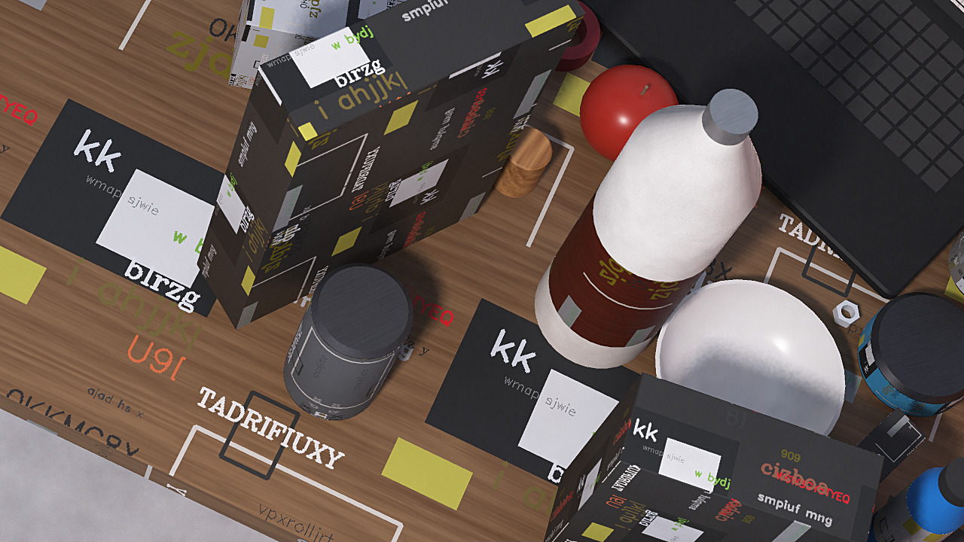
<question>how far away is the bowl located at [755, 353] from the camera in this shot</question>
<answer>1.79m</answer>
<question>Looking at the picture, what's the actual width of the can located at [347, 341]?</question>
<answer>0.06m</answer>
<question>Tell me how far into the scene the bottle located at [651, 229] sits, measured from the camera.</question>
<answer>1.57m</answer>
